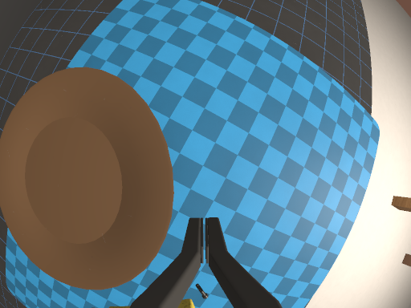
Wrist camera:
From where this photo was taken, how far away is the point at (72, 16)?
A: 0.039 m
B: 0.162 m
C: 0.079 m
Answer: B
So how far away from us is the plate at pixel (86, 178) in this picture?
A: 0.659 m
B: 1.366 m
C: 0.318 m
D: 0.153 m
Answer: D
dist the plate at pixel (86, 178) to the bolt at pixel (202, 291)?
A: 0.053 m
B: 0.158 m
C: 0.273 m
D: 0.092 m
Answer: B
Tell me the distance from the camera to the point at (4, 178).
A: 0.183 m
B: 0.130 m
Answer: B
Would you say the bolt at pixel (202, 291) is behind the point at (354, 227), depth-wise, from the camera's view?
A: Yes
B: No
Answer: B
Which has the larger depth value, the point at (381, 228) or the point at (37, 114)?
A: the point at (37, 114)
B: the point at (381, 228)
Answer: B
